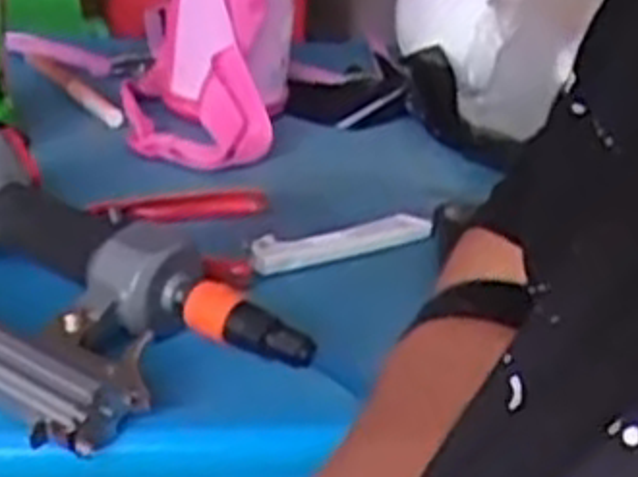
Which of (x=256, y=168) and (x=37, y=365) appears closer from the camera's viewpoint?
(x=37, y=365)

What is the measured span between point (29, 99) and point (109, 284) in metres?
0.38

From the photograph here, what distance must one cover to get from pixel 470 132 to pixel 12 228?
15.04 inches

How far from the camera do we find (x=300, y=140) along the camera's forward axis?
2.896 ft

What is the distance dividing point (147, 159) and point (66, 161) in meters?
0.06

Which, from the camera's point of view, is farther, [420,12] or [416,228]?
[420,12]

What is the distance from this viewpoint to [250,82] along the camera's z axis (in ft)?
2.75

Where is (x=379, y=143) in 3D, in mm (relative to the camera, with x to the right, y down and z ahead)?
(43, -68, 895)

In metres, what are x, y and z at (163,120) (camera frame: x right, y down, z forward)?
(-0.108, -0.082, 0.861)

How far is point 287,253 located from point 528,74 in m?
0.24

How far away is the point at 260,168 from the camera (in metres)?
0.82

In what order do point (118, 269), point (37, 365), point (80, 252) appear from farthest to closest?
point (80, 252) → point (118, 269) → point (37, 365)

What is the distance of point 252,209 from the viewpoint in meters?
0.75

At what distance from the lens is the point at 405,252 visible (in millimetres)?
732

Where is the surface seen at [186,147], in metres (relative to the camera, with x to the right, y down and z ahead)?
(-0.088, -0.060, 0.825)

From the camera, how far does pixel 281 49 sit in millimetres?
887

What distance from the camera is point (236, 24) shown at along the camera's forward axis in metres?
0.82

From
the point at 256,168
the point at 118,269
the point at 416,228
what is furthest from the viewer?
the point at 256,168

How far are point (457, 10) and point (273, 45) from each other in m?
0.15

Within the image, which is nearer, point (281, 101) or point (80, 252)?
point (80, 252)

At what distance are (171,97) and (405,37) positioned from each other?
195 mm

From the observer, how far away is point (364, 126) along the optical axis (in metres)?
0.91

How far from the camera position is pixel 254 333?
1.875 ft
